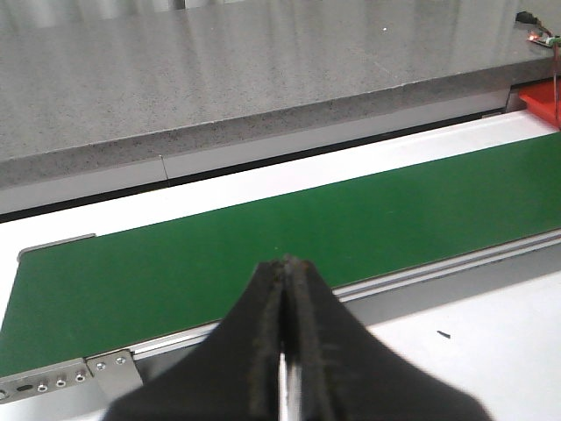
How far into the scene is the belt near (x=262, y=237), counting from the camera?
17.7 inches
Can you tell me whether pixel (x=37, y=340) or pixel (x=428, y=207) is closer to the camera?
pixel (x=37, y=340)
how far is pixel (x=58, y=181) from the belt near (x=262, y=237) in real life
12.9 inches
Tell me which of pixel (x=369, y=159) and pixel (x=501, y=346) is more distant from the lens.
pixel (x=369, y=159)
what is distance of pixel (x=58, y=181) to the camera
23.5 inches
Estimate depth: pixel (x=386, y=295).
18.3 inches
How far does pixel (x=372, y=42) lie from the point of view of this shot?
32.4 inches
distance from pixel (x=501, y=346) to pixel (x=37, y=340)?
16.4 inches
